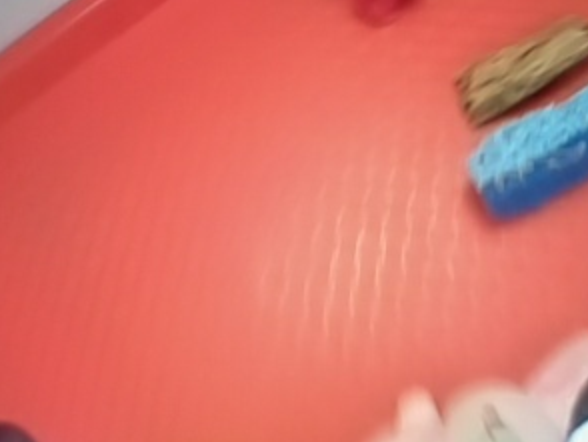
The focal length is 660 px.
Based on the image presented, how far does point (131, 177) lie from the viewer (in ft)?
0.869

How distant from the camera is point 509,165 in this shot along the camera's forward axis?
221 mm

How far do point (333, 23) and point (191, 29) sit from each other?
6.0cm

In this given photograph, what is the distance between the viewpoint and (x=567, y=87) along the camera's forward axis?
242mm

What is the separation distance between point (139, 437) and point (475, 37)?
0.196m

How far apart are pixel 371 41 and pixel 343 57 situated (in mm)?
13

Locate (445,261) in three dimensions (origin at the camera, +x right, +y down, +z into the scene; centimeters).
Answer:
(5.4, 1.4, 23.4)

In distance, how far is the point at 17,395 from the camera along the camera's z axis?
9.92 inches

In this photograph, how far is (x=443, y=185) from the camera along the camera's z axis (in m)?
0.240

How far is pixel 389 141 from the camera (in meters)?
0.248

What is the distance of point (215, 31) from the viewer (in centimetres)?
27.4

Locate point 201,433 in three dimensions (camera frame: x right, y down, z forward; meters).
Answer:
(-0.033, 0.075, 0.235)

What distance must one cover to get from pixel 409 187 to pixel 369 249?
2.7 cm

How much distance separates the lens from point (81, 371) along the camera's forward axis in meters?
0.249

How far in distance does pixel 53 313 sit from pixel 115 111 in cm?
8.4

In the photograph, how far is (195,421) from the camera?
0.777 ft

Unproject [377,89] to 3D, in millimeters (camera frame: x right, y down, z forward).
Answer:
(32, -51, 254)

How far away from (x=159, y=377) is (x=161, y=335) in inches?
0.59
